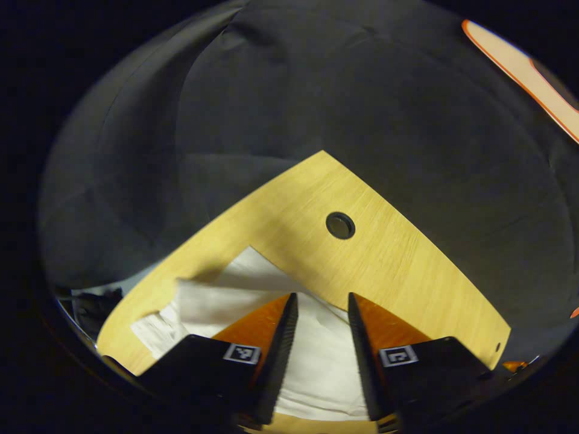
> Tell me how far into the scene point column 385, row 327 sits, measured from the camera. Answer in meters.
Looks like 0.079 m.
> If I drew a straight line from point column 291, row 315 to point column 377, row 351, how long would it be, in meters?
Looks like 0.064 m.
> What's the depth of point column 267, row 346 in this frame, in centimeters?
7.1 cm.
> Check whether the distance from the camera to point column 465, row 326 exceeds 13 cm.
yes
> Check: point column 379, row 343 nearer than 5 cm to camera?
no
